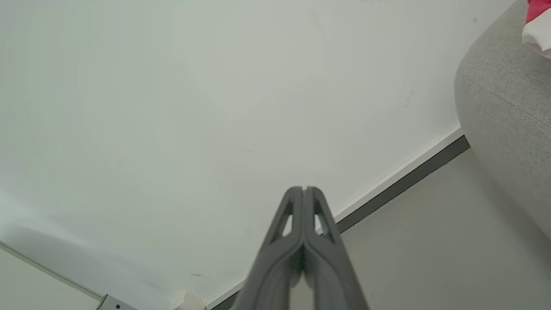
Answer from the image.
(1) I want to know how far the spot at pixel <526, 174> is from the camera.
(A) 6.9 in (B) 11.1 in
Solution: B
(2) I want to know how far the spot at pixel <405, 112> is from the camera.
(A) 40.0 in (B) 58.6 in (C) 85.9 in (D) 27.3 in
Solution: D
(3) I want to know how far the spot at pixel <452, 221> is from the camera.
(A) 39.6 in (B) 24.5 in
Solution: B
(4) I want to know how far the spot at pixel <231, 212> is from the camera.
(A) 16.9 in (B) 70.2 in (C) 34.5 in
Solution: C
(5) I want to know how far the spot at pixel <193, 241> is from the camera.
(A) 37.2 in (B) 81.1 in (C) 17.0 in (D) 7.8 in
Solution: A
